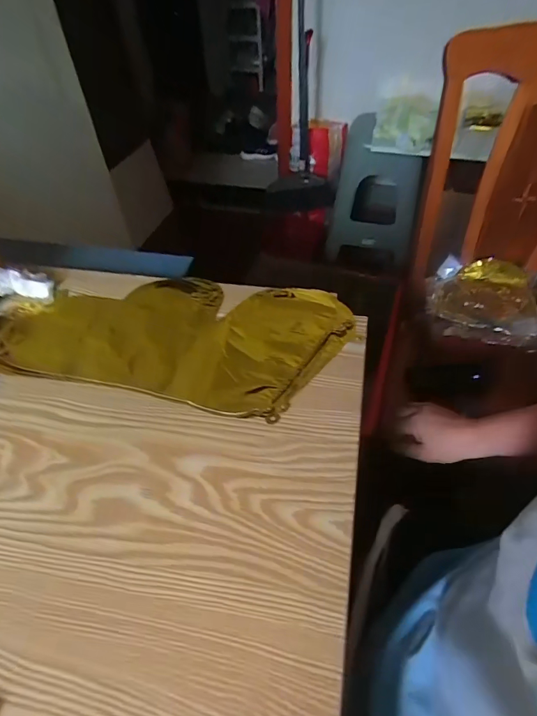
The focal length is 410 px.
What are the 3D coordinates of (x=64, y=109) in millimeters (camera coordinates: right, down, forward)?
(-607, -736, 1317)

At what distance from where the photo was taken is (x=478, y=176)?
1.70 m

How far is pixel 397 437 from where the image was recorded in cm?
57.2

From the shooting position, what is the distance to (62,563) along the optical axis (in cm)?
34.0

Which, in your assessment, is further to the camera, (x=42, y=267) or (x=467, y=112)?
(x=467, y=112)

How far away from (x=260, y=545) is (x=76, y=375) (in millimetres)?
294

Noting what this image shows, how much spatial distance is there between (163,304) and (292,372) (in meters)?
0.20

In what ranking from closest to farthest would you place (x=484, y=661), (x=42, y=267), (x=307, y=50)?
1. (x=484, y=661)
2. (x=42, y=267)
3. (x=307, y=50)

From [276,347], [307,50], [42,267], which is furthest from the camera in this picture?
[307,50]

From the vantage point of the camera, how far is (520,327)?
0.91m

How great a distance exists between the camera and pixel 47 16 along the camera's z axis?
3.650ft

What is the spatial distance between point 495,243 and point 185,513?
0.95 m

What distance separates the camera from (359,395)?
44.9 centimetres

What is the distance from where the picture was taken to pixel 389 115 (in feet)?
6.15

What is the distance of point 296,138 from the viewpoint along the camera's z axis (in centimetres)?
214.1

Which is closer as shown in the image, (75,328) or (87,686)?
(87,686)

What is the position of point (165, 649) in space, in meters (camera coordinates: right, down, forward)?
(-0.076, 0.216, 0.292)

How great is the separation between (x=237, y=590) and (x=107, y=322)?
36.4cm

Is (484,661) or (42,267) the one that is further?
(42,267)

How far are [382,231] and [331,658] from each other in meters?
2.12

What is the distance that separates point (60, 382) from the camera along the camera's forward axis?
0.48 metres

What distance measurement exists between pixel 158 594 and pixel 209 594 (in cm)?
4.1

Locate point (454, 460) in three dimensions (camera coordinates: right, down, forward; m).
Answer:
(0.245, 0.136, 0.526)
